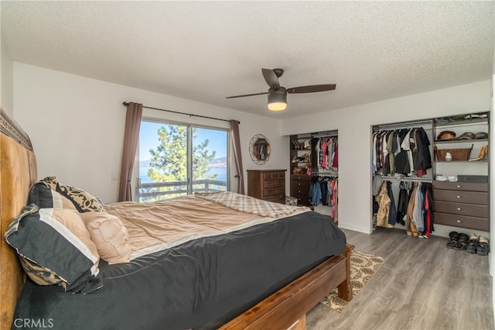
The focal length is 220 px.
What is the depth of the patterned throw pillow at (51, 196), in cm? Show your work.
Edges: (28, 195), (76, 210)
Physical size across the line of sight ≈ 29.7 cm
Apparent size = √((76 - 28)² + (210 - 195)²) = 50 px
Depth = focal length · physical size / apparent size = 220 · 29.7 / 50 = 130.7 cm
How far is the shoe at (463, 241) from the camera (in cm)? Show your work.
Edges: (463, 233), (463, 249)
Physical size across the line of sight ≈ 25.5 cm
Apparent size = 249 - 233 = 16 px
Depth = focal length · physical size / apparent size = 220 · 25.5 / 16 = 350.6 cm
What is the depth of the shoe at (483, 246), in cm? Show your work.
Edges: (483, 236), (483, 255)
Physical size across the line of sight ≈ 26.4 cm
Apparent size = 255 - 236 = 19 px
Depth = focal length · physical size / apparent size = 220 · 26.4 / 19 = 305.7 cm
